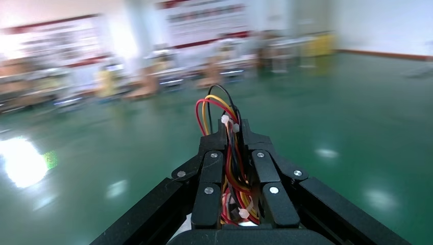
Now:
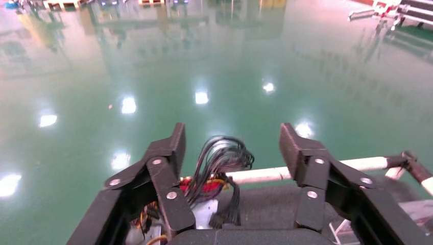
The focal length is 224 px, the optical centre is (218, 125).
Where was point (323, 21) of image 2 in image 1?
[378, 81]
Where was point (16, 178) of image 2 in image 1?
out of view
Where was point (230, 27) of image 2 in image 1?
[280, 98]
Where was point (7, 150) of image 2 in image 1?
[93, 231]
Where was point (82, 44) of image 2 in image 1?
[151, 125]
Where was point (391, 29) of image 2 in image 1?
out of view
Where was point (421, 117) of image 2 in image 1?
out of view
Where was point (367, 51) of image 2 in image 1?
out of view
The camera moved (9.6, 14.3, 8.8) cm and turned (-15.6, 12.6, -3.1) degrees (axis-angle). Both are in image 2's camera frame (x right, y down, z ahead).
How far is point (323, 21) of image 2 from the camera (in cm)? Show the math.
Match in image 1: (378, 81)
Lens distortion: small
Without the rotation = (378, 81) rotated by (15.6, -12.6, 3.1) degrees = (326, 30)
Parallax in y = 30 − 21 = 9 px, too small to triangulate
Estimated depth ≈ 414.5 cm
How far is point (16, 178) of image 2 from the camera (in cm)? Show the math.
Match in image 1: out of view, so can't triangulate
Estimated depth ≈ 146.5 cm
